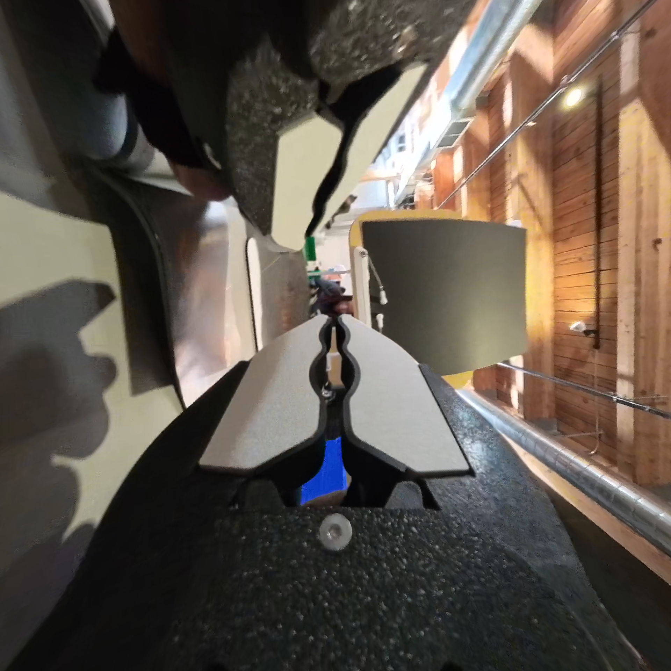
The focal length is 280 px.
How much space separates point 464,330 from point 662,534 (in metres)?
2.203

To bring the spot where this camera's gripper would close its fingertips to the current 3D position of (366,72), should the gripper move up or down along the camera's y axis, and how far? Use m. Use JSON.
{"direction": "up", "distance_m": 0.049}

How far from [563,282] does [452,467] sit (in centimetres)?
400.1

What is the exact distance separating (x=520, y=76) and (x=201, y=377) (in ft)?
14.683

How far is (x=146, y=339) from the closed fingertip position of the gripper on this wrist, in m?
0.110

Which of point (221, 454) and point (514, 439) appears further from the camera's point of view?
point (514, 439)

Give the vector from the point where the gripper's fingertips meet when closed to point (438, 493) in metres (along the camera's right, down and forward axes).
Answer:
(0.022, 0.042, -0.085)

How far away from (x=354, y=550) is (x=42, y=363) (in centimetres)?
12.8

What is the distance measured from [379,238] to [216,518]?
1.599ft

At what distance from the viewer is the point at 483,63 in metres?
2.894

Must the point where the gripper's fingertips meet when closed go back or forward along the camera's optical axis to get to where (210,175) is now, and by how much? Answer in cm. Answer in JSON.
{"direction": "back", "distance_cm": 5.6}

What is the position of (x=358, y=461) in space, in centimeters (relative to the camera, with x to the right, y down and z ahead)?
(0.6, 3.2, 7.2)

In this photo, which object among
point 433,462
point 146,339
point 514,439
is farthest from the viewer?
point 514,439

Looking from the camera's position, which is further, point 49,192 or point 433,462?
point 49,192

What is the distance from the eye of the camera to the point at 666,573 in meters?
1.765

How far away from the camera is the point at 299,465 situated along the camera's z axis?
0.070 metres

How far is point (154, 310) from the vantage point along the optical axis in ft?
0.561

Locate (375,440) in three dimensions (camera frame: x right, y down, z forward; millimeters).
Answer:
(10, 26, 71)

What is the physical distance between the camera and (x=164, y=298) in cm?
16.5

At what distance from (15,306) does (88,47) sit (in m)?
0.136

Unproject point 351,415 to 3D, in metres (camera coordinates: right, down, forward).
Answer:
(0.004, 0.022, 0.077)

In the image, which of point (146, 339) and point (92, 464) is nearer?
point (92, 464)

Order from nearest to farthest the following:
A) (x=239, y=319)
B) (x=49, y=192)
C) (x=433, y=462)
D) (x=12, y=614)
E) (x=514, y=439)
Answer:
1. (x=433, y=462)
2. (x=12, y=614)
3. (x=49, y=192)
4. (x=239, y=319)
5. (x=514, y=439)

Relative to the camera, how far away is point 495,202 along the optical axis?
4.251m

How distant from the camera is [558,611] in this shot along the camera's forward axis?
0.042 meters

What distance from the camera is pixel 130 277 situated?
0.154 m

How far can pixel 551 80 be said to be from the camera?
9.811ft
